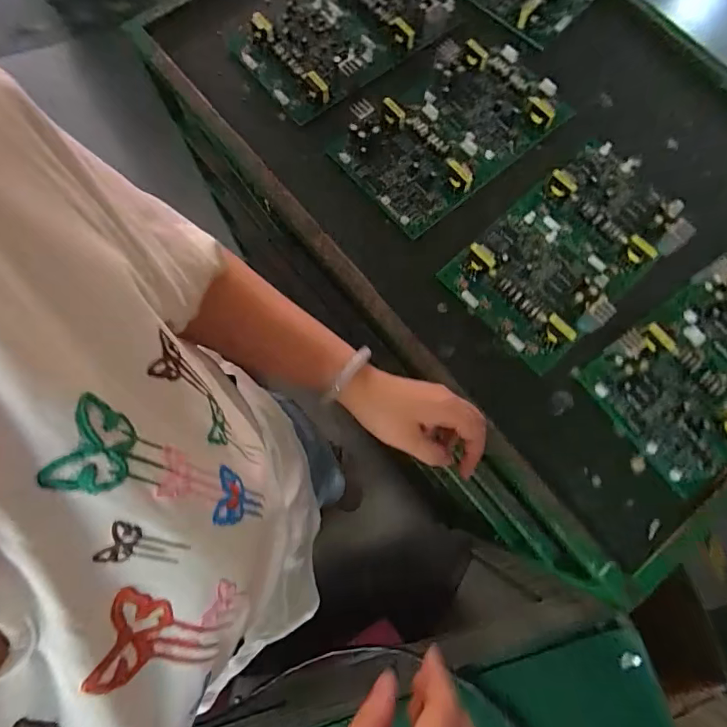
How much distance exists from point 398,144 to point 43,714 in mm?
553

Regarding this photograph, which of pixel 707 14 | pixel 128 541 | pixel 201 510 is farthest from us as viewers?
pixel 707 14

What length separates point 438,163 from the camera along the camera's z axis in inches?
20.63

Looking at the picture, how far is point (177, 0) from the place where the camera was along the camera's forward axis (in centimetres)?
57.7

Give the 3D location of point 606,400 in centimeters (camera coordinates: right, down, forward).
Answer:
(24.3, 3.7, 46.2)

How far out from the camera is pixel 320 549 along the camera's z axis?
1.481m

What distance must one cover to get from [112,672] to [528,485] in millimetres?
372

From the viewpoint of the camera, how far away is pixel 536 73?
0.563 meters

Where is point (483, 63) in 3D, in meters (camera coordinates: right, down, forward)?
(0.145, -0.363, 0.558)

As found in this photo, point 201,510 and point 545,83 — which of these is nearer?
point 201,510

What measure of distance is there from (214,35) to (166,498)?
613mm

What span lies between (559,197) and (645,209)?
0.100m

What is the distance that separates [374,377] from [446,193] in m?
0.253

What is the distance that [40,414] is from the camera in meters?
0.168

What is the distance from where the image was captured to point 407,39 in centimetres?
56.5

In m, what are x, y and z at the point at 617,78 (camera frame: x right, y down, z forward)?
(0.306, -0.344, 0.558)

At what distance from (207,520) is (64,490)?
0.223 ft

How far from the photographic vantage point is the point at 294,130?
0.549 metres

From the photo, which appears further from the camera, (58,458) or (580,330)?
(580,330)

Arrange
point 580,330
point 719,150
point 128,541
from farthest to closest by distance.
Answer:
point 719,150 > point 580,330 > point 128,541

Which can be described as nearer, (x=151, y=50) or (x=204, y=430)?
(x=204, y=430)

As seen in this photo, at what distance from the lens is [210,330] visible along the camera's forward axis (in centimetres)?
37.1

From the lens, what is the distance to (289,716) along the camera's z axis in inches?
22.63
